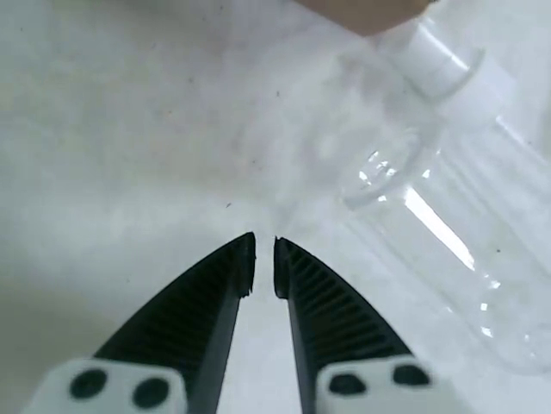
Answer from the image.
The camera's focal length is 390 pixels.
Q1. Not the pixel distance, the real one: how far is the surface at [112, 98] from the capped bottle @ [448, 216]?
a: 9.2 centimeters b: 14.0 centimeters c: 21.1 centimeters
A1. b

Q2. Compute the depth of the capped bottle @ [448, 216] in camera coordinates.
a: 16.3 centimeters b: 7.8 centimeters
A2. a

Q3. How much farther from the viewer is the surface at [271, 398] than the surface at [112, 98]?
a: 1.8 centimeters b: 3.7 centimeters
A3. b

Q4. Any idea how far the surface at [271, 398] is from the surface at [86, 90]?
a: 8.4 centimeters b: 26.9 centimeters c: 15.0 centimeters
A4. c

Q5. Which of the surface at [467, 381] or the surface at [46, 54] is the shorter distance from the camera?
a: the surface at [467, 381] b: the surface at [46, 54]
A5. b

